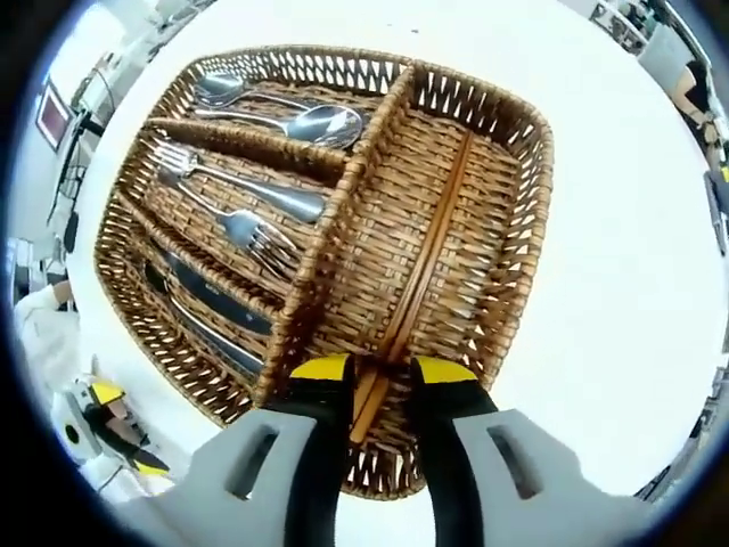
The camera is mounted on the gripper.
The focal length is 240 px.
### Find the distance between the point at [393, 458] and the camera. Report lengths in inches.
About 4.5 in from the camera.

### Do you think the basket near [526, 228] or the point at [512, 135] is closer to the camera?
Pretty sure it's the basket near [526, 228].

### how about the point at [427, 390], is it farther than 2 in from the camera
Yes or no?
Yes.

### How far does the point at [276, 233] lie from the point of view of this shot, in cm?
About 14.1 cm.

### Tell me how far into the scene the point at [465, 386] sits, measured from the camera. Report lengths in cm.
Somewhere near 7.7 cm.

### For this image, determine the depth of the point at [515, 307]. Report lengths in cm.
Depth: 8.7 cm.

